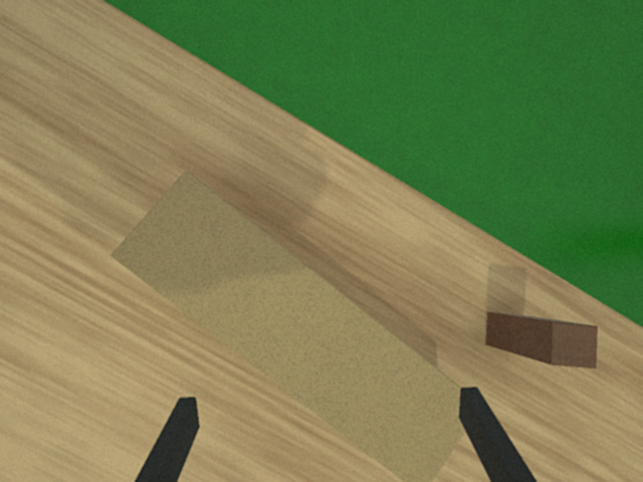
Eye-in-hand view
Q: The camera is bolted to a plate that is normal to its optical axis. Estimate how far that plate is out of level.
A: 9°
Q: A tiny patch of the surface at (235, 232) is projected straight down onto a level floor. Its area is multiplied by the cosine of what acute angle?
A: 0°
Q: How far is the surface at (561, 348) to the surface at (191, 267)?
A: 18 cm
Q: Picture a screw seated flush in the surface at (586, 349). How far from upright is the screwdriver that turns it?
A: 0°
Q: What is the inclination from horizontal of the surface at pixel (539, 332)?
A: 90°
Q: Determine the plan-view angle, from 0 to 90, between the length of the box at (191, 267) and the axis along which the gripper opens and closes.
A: 40°
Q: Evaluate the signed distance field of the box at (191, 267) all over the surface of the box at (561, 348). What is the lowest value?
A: 4 cm
